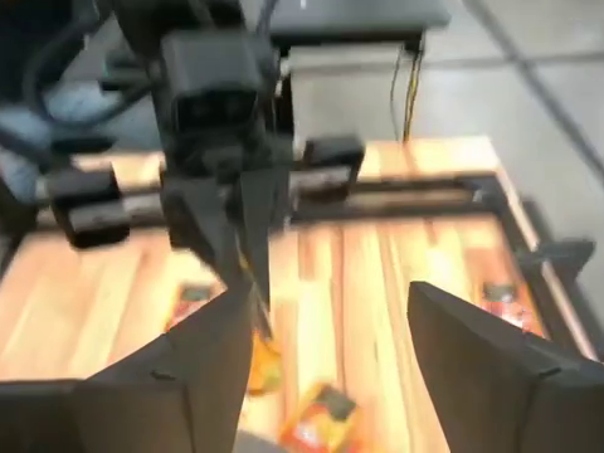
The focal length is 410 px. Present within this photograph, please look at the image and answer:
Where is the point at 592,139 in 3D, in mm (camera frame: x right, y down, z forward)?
(1444, -435, 2027)

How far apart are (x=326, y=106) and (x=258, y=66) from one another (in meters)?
2.24

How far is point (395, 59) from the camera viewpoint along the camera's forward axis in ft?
8.86

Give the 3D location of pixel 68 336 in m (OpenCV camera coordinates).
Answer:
(-0.296, 0.139, 0.508)

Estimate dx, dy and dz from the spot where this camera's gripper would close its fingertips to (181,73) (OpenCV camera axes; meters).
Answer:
(-0.068, -0.094, 0.089)

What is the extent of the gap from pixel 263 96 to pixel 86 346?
43.1 centimetres

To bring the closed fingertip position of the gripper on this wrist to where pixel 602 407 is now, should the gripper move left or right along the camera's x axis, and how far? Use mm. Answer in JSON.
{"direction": "right", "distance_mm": 27}

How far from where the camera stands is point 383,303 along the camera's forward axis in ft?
1.70

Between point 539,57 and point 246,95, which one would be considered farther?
point 539,57

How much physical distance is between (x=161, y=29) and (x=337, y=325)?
378mm

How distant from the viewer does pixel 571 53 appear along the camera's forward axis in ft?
8.52

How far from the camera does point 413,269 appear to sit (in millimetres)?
550

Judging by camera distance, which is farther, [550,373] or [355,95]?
[355,95]

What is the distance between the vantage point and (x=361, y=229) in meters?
0.60

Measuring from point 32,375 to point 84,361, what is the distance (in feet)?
0.20

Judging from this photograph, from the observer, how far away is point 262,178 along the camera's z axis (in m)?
0.23

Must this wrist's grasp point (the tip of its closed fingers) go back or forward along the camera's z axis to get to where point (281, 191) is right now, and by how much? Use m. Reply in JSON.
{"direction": "forward", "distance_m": 0.131}

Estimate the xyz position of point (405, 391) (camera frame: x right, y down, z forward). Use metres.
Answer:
(0.114, 0.181, 0.445)

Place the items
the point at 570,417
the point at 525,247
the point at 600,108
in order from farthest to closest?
the point at 600,108, the point at 525,247, the point at 570,417

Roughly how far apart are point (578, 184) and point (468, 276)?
165.9cm

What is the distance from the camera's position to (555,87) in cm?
235.4

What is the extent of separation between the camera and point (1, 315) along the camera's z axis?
20.99 inches

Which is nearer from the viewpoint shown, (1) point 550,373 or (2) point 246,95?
(1) point 550,373

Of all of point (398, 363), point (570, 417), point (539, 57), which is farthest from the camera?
point (539, 57)

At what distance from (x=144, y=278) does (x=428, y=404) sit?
1.296 ft

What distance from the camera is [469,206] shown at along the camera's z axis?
1.975 ft

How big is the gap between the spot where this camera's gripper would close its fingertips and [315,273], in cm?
44.8
